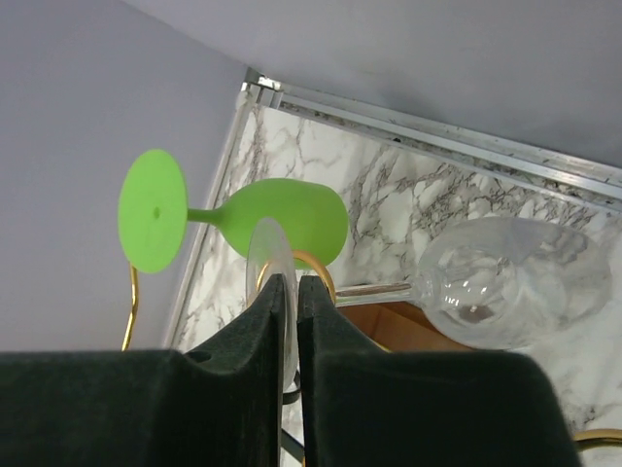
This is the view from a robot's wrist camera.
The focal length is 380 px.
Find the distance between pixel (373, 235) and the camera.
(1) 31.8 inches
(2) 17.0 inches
2
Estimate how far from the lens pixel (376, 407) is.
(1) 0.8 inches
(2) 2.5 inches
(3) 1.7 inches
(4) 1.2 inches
4
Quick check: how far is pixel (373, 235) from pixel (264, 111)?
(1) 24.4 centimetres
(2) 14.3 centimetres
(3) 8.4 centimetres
1
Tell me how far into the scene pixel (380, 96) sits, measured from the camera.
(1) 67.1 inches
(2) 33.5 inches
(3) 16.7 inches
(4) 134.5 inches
3
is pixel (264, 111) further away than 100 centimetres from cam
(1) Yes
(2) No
2
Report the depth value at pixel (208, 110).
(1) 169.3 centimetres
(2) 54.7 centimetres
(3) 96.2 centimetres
2
